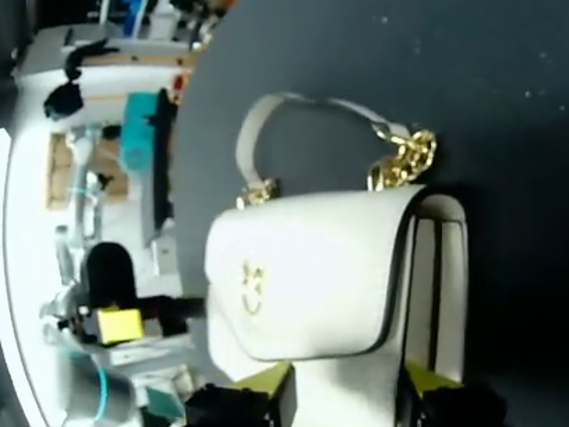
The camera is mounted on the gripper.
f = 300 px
Query: i need the depth for pixel [276, 377]
Give it in cm.
Result: 9 centimeters.
Query: i need the depth for pixel [494, 204]
Give it in cm.
Result: 10 centimeters.
Query: i need the depth for pixel [133, 191]
Give it in cm.
Result: 233 centimeters.
Query: i need the depth for pixel [188, 133]
Give it in cm.
Result: 57 centimeters.
Query: i need the depth for pixel [529, 31]
Give it in cm.
Result: 8 centimeters.
Query: i need the depth for pixel [380, 99]
Give it in cm.
Result: 15 centimeters.
